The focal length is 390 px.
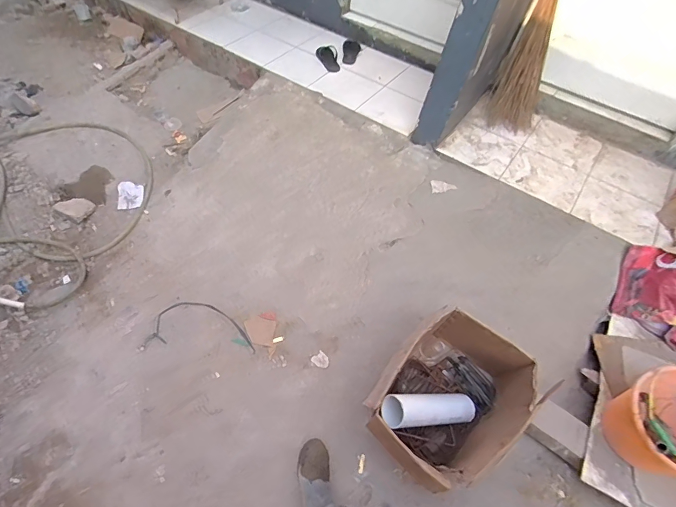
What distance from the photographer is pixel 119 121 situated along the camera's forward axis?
203.8 centimetres

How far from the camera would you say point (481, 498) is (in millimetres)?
1284

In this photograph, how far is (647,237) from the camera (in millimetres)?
1654

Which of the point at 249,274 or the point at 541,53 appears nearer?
the point at 249,274

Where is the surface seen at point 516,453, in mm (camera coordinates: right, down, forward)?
(585, 665, 1354)

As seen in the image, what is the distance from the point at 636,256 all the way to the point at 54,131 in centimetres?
274.2

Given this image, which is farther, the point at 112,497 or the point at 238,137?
the point at 238,137

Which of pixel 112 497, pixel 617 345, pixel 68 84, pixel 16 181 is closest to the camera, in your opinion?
pixel 112 497

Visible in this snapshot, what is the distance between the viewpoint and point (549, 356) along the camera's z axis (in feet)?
4.794

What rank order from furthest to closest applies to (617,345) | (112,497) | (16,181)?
1. (16,181)
2. (617,345)
3. (112,497)

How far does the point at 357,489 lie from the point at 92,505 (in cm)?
83.2

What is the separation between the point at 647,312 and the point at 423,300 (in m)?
0.799

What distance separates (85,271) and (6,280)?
12.22 inches

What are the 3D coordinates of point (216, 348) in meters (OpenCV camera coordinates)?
(-0.474, 0.370, 1.452)

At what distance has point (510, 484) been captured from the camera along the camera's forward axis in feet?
4.298

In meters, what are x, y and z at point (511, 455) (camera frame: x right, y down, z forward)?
(0.560, 0.663, 1.335)

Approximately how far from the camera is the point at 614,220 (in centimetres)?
169.6

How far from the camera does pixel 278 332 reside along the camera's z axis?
1.503 metres

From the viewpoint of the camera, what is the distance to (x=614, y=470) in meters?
1.255

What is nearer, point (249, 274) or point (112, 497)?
point (112, 497)

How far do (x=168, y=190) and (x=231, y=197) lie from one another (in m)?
0.344

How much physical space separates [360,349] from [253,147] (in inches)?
42.90

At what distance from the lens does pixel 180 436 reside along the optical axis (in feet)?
4.200
